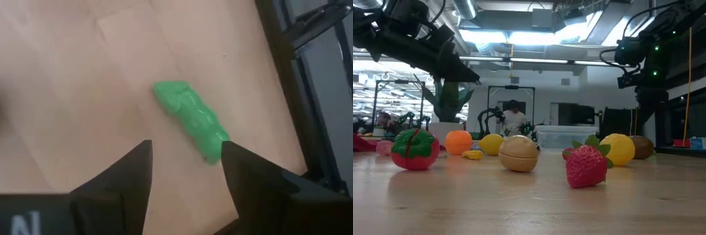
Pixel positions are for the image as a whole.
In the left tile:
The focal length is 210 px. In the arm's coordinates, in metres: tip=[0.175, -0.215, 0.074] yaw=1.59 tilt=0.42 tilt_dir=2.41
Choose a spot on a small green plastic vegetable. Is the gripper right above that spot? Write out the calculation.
Small green plastic vegetable: pixel (191, 120)
Where the gripper would land: (148, 133)
Error right in the picture ≈ 0.029 m
Error up in the picture ≈ 0.011 m
Picture right, in the arm's axes = (cos(yaw), sin(yaw)) = (cos(1.59), sin(1.59)) = (-0.019, 1.000)
Picture up, in the arm's axes = (-sin(yaw), cos(yaw)) = (-1.000, -0.019)
Move = error right * picture right + error up * picture up = 0.029 * (-0.019, 1.000) + 0.011 * (-1.000, -0.019) = (-0.012, 0.029) m
New position = tip + move = (0.175, -0.215) + (-0.012, 0.029) = (0.163, -0.186) m
Distance to move = sqrt((-0.012)^2 + 0.029^2) = 0.031 m
Lined up (within 0.02 m)? 0.031 >= 0.02, so no
